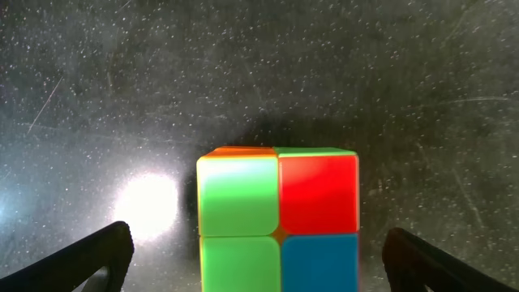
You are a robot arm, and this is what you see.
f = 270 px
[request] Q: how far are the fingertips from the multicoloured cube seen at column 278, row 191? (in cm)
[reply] The multicoloured cube seen at column 278, row 191 is 2.3 cm away.
